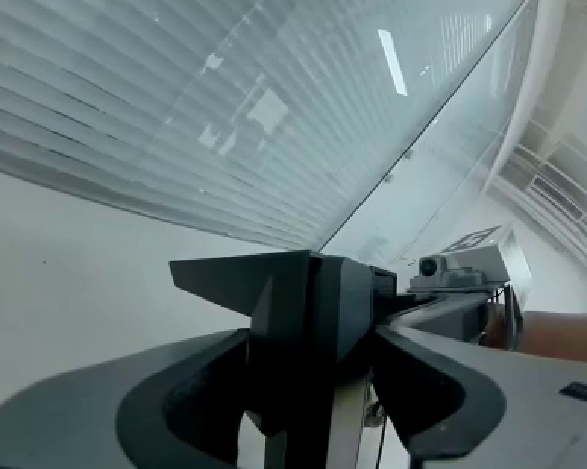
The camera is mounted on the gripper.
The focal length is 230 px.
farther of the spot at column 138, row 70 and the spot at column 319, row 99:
The spot at column 319, row 99
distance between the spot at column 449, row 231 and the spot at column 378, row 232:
111.0 inches
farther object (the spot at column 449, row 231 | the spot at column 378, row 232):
The spot at column 449, row 231
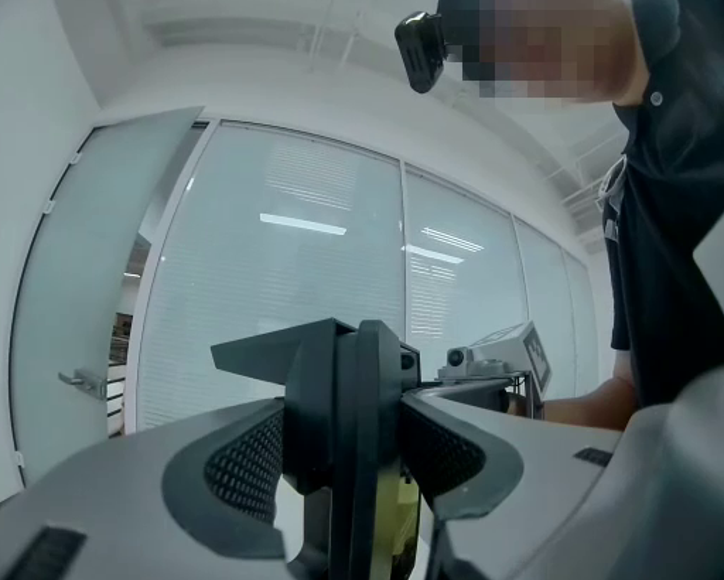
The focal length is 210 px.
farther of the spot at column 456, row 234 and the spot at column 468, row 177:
The spot at column 468, row 177
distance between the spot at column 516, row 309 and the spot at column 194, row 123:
89.8 inches
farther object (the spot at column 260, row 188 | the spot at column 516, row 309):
The spot at column 516, row 309
